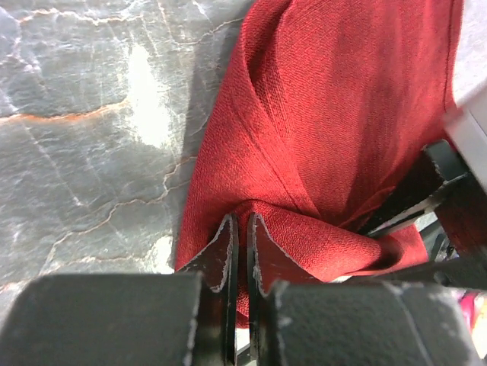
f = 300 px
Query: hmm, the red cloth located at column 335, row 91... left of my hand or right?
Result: right
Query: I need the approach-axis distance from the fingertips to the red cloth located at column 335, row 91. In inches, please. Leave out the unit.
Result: 2.5
